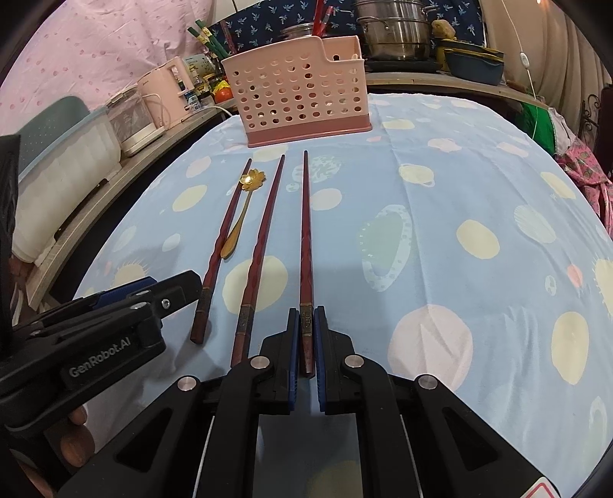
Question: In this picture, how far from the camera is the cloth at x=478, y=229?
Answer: About 13.7 centimetres

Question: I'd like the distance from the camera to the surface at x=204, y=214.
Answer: About 22.5 centimetres

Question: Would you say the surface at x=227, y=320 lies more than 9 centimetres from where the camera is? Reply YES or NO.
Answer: YES

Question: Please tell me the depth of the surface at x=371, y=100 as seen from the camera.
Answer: About 39.7 centimetres

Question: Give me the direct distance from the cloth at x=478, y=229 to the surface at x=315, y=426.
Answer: About 16.0 centimetres

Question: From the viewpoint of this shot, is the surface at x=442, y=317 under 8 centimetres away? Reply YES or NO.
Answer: NO

